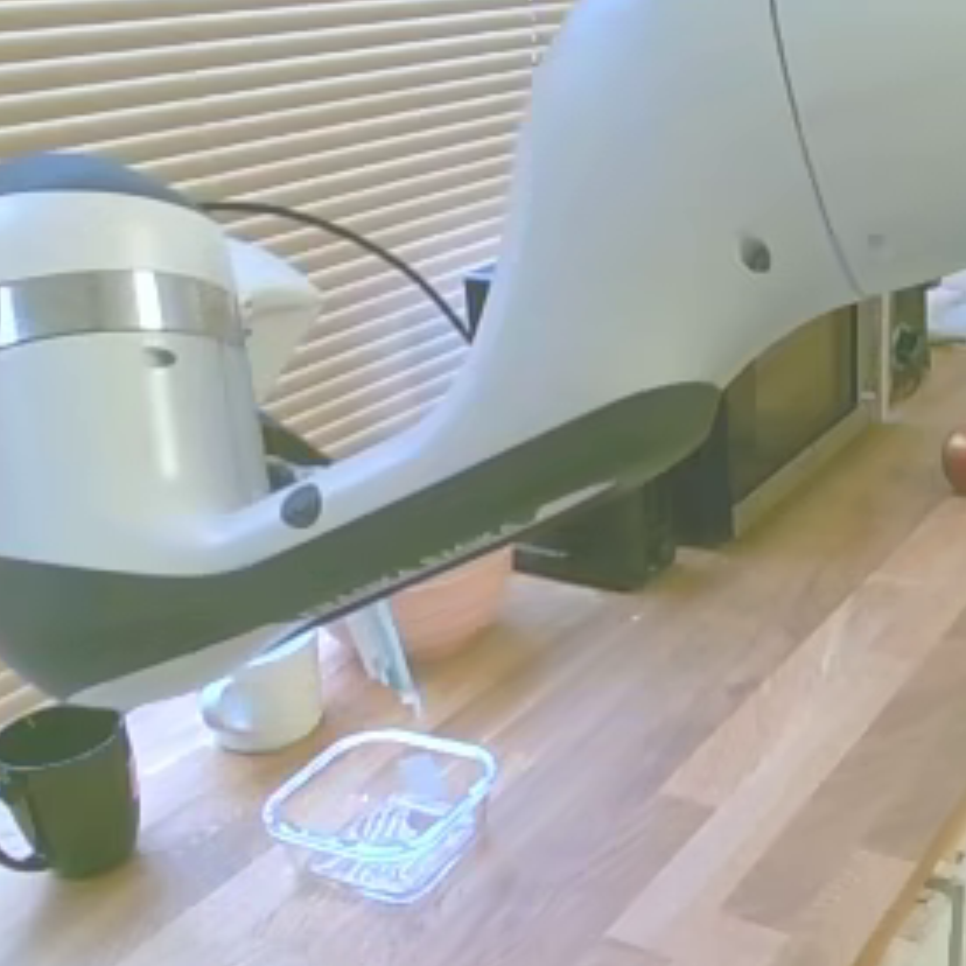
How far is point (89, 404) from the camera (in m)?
0.43
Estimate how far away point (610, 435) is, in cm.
38.4
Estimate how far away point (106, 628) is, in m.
0.43
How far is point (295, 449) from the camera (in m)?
0.74
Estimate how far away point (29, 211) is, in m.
0.44
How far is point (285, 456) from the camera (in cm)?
73.9
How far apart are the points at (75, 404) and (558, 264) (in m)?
0.17
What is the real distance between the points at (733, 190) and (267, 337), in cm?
35.4
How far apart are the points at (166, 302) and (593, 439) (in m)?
0.16
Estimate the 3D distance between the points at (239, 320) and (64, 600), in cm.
11.5
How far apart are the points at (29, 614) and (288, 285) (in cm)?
23.7
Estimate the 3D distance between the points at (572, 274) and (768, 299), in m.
0.05
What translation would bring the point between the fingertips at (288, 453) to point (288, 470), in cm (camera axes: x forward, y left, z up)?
-1.2, -0.3, -1.1
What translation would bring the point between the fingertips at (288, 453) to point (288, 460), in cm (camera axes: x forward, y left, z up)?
-2.0, -0.5, -0.6
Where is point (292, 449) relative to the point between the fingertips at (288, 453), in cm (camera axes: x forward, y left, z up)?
-2.5, -0.8, -0.1
